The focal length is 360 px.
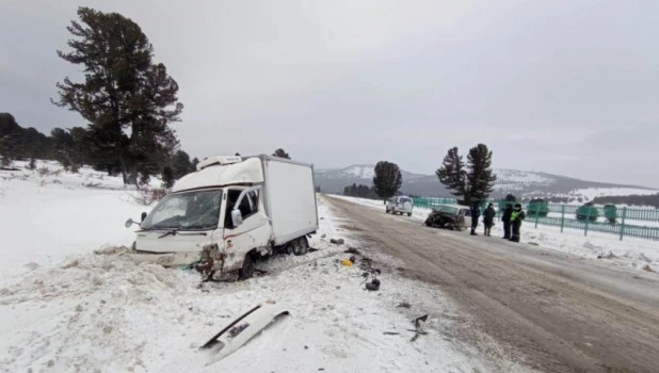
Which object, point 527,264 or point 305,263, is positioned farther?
point 527,264

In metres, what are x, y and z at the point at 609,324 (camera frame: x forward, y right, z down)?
(5.47, 4.31, 2.13)

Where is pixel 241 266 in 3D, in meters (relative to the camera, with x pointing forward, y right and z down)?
(6.46, -1.60, 1.46)

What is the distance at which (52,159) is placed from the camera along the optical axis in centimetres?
5359

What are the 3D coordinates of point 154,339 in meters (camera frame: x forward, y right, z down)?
(3.99, -1.97, 1.72)

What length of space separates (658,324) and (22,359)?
8388 millimetres

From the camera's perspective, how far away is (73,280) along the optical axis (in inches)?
201

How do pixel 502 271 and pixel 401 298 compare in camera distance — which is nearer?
pixel 401 298

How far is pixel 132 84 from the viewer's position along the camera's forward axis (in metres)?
27.0

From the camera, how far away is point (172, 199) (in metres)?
7.49

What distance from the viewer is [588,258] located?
13.3m

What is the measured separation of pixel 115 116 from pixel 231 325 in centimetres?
2770

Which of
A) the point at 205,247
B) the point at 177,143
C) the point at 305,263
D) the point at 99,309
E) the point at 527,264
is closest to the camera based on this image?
the point at 99,309

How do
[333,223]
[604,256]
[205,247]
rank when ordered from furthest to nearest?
[333,223]
[604,256]
[205,247]

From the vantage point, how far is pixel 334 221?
21.4 metres

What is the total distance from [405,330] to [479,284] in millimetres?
3615

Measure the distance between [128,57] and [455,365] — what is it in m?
30.7

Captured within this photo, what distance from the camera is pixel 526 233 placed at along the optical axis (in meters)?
20.5

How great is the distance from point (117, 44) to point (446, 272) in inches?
1147

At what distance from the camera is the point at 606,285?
8.47 m

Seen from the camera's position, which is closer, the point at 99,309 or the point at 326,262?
the point at 99,309

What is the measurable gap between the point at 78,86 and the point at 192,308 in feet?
92.2

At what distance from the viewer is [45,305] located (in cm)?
423
